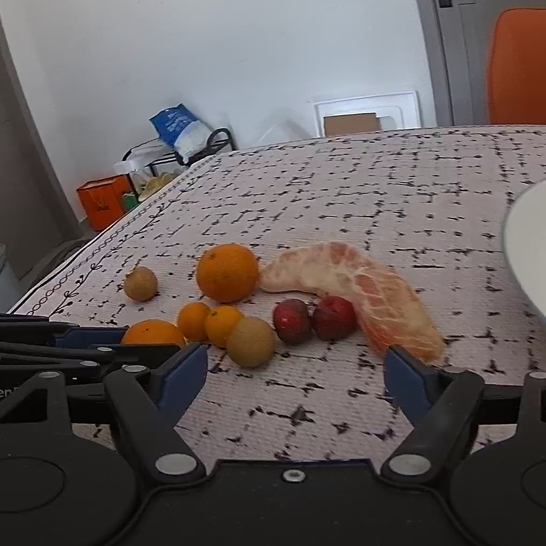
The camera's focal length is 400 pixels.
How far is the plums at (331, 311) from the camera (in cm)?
21.7
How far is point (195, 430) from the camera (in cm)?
18.5
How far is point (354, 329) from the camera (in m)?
0.22
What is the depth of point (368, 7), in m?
1.39
